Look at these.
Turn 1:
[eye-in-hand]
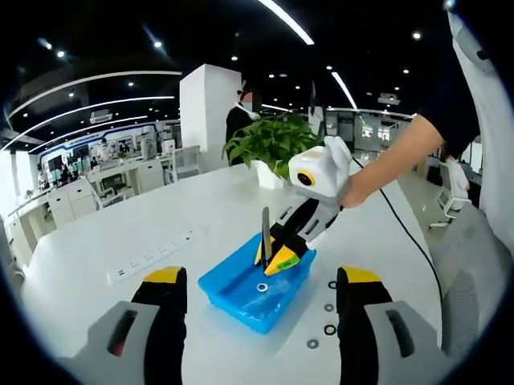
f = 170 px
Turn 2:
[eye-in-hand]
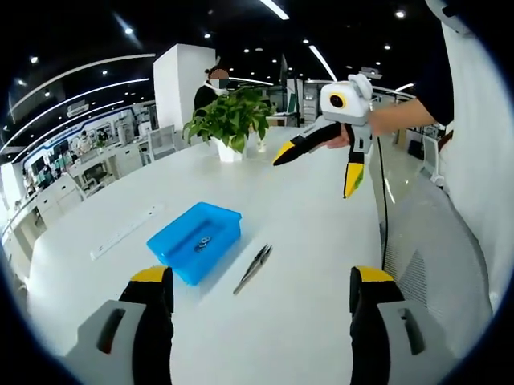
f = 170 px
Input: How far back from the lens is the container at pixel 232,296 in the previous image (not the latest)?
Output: Approx. 23.7 cm
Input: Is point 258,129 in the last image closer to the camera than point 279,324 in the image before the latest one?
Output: No
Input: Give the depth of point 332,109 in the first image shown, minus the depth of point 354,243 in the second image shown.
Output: 485.0 cm
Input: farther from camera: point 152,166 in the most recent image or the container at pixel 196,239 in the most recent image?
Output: Point 152,166 in the most recent image
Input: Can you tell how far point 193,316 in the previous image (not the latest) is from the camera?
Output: Approx. 19.1 cm
